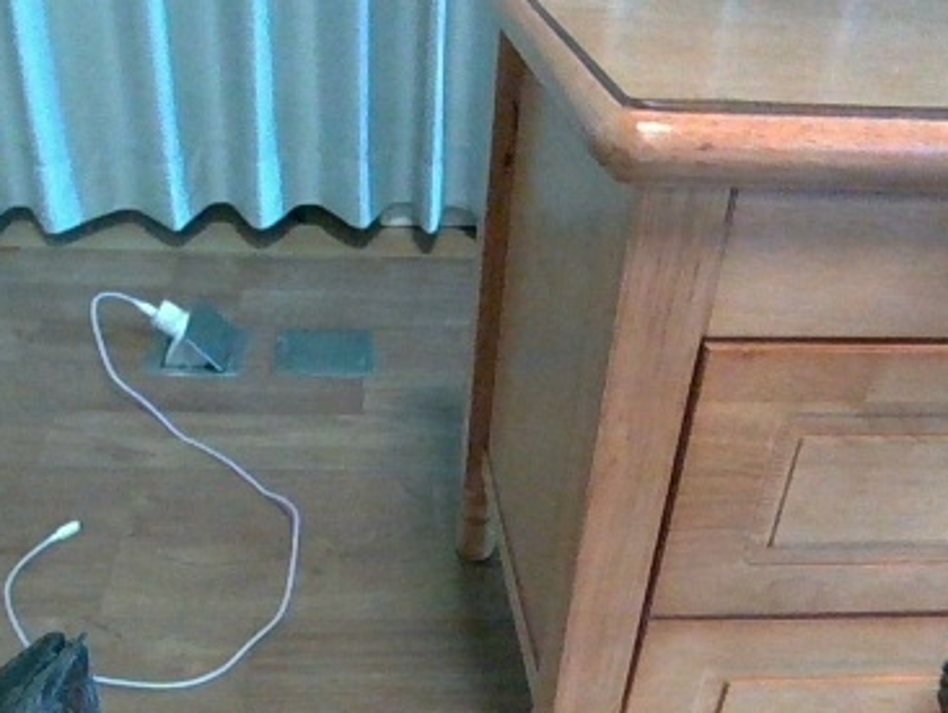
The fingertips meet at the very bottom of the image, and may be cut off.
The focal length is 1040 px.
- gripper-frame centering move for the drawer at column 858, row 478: Right by 196 millimeters / down by 165 millimeters.
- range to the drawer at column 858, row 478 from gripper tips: 409 millimeters.
